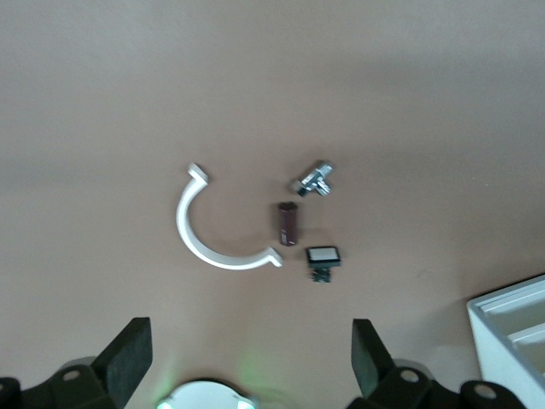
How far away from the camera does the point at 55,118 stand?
1.450ft

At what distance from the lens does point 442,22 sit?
41.2 cm

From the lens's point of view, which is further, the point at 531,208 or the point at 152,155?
the point at 531,208

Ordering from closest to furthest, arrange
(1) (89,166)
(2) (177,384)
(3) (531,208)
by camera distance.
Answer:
(1) (89,166) < (3) (531,208) < (2) (177,384)

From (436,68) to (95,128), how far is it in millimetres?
451

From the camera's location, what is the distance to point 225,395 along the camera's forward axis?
65.3 cm

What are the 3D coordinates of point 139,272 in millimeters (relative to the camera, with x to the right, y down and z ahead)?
(-217, 111, 550)

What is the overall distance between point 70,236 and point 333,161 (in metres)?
0.412

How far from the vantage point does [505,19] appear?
16.26 inches

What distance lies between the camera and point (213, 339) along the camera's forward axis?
0.618 metres

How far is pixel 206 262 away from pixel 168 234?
0.251 ft

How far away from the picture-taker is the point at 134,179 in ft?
1.581

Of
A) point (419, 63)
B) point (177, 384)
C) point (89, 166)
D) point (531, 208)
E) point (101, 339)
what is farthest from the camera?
point (177, 384)

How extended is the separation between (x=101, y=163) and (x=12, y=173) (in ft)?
0.411

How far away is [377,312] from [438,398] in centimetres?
54.3

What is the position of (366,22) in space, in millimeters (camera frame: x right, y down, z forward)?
(113, -219, 408)

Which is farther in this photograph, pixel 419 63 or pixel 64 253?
pixel 64 253

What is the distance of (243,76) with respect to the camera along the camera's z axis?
429 millimetres

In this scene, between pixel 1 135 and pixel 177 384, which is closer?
pixel 1 135

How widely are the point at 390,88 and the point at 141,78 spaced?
317 mm

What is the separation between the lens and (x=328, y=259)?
20.42 inches

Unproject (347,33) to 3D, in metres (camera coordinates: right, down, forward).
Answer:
(0.092, -0.207, 0.413)

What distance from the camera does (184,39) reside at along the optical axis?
1.343 ft
